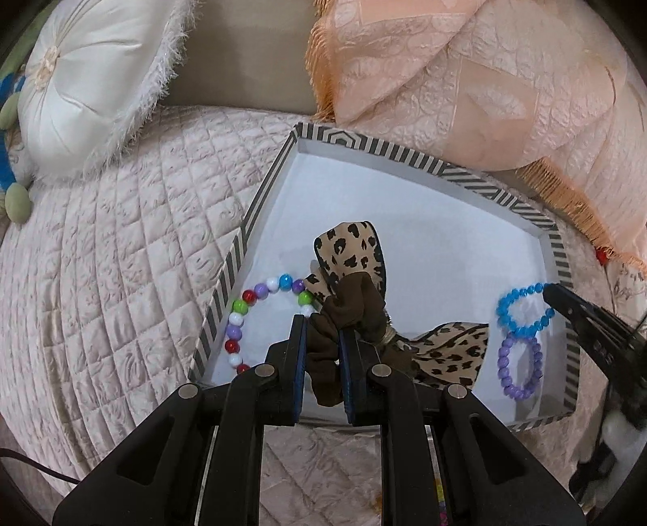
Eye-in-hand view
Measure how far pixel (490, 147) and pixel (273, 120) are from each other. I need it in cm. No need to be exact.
Best guess: 28 cm.
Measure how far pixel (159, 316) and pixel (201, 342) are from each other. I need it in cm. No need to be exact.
Best guess: 7 cm.
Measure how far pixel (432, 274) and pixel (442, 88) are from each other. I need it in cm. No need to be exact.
Best guess: 21 cm.
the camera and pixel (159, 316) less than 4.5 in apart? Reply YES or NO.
NO.
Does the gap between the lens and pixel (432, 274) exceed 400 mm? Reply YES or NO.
NO.
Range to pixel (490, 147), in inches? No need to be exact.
I'd say 9 in.
